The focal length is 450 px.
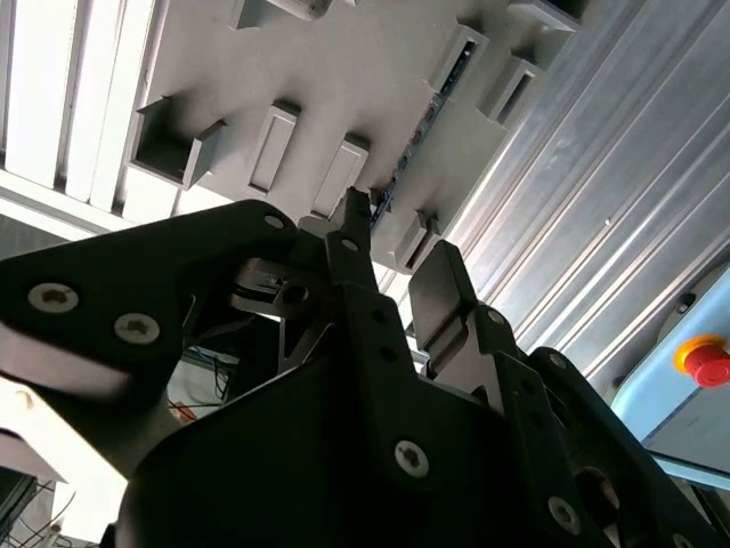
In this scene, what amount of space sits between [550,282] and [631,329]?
0.286 feet

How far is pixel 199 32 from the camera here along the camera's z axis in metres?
0.255

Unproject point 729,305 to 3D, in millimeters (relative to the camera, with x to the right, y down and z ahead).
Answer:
(247, 24, 301)

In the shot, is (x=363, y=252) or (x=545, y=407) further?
(x=363, y=252)

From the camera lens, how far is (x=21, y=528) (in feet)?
6.584

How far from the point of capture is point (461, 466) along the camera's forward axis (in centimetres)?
7.6

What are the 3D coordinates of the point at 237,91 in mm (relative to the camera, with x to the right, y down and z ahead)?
(-76, -107, 271)

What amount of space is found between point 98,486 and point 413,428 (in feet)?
0.155

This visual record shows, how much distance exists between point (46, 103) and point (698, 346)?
467 millimetres

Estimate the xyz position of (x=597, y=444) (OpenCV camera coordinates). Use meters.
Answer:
(0.053, 0.039, 0.101)

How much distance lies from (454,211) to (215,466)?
0.271 m

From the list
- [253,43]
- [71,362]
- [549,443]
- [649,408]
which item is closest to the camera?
[71,362]

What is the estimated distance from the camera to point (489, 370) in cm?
10.0

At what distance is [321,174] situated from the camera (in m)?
0.295

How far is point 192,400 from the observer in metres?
1.403

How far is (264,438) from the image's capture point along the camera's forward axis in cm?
6.7

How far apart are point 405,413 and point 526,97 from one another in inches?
8.94

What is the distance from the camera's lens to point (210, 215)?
10.2 centimetres

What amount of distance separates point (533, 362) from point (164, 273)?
95 mm

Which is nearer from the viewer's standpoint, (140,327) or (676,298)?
(140,327)

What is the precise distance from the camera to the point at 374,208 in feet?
0.935

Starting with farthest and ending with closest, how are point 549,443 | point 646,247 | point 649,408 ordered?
point 649,408
point 646,247
point 549,443

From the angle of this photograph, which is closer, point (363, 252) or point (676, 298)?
point (363, 252)
